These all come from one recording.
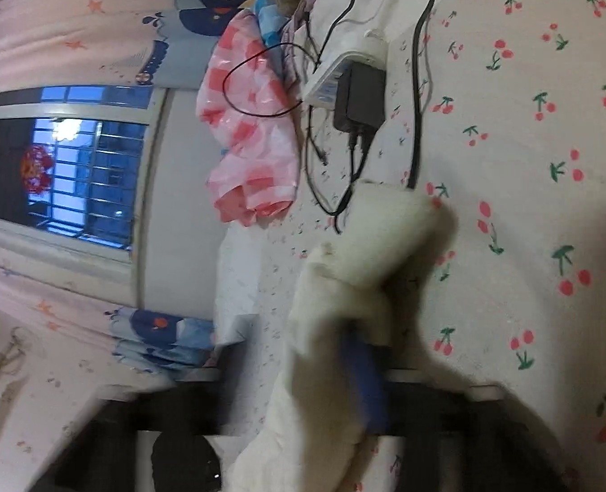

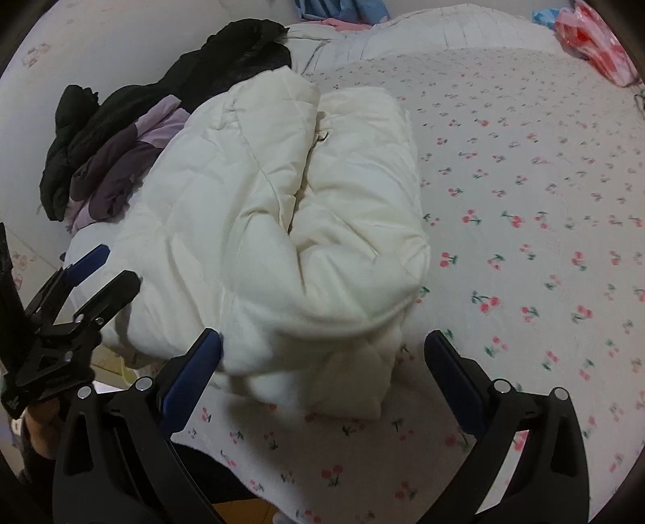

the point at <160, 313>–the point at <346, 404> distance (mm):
123
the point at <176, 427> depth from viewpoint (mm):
62
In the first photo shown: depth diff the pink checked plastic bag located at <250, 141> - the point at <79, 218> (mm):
-623
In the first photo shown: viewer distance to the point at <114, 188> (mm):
989
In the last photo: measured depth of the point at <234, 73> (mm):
527
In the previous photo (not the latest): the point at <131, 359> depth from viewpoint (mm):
959
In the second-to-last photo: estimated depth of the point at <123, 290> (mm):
1051
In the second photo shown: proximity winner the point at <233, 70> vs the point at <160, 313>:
point at <160, 313>
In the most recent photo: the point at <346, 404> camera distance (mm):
131
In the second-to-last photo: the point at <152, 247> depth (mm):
915
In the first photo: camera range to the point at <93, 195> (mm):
983
